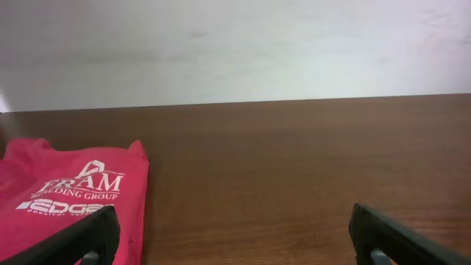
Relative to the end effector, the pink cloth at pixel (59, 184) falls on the left.
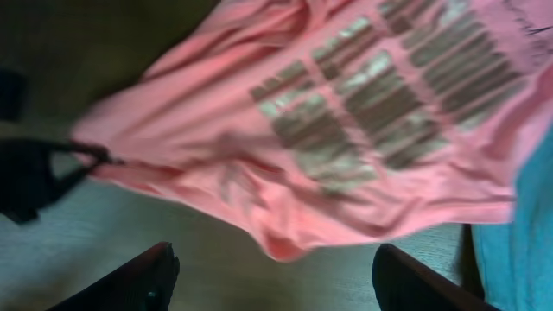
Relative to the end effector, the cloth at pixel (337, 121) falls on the right.
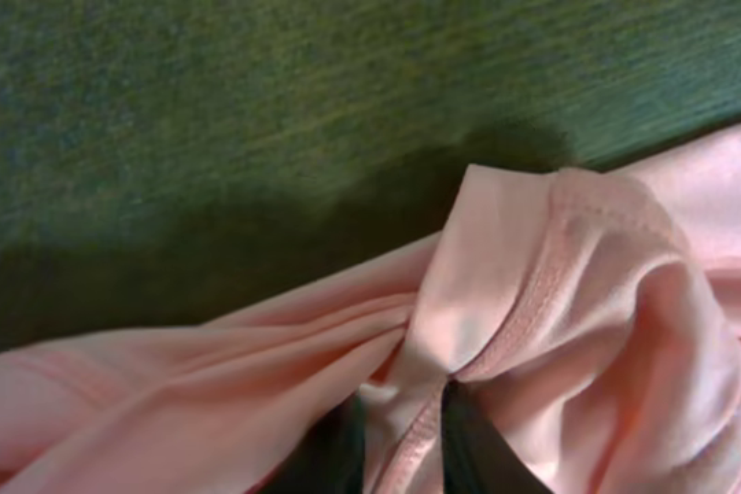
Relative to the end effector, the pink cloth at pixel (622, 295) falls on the right.
